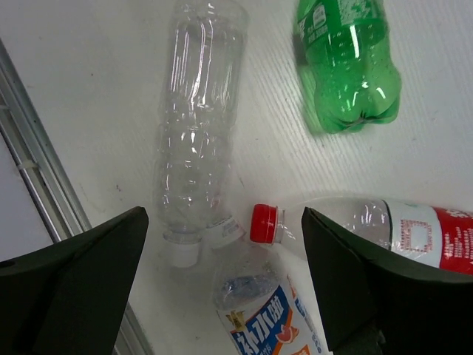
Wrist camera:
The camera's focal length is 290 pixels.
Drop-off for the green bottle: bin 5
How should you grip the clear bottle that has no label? Gently, around its middle
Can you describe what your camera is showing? Several plastic bottles lie on a pale surface, including a green one, a plain clear one and others with colourful labels, with two dark gripper fingers reaching in from the bottom.
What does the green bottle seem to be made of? Translucent green plastic
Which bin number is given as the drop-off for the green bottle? Bin 5
Tell me the along-axis distance from the gripper's tips to the red-labelled bottle located at (399, 233). Answer in cm. 2.2 centimetres
